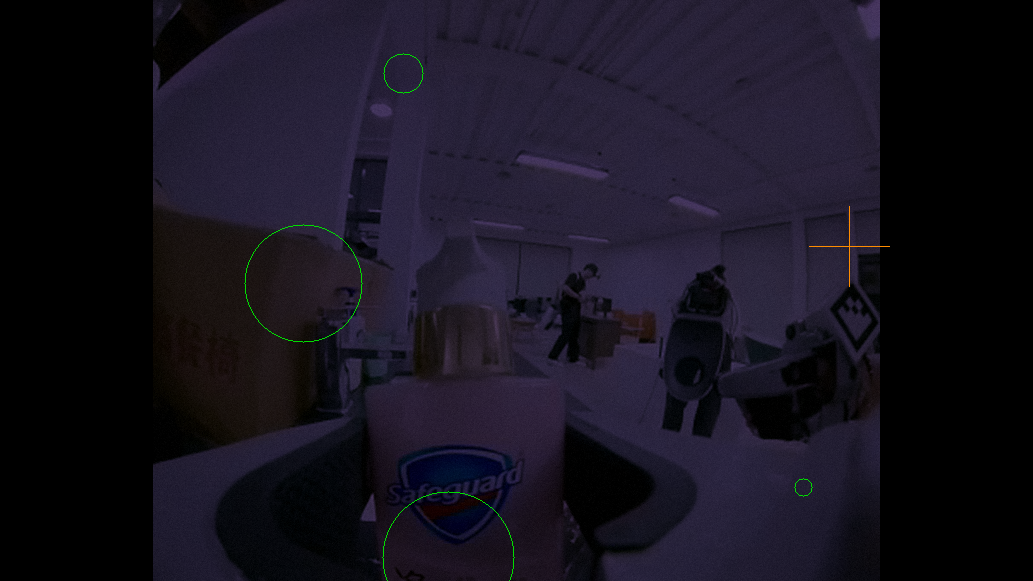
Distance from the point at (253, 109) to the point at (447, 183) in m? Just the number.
3.80
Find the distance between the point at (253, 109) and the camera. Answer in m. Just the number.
0.62
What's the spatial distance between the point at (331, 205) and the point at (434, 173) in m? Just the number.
3.49
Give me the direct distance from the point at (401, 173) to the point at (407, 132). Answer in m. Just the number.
0.36
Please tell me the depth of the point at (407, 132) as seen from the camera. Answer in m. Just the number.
1.68
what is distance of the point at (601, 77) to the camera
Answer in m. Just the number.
1.88
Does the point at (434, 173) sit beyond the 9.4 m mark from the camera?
No.
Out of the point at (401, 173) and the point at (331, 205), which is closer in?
point at (331, 205)
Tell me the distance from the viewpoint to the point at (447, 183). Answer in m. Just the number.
4.26
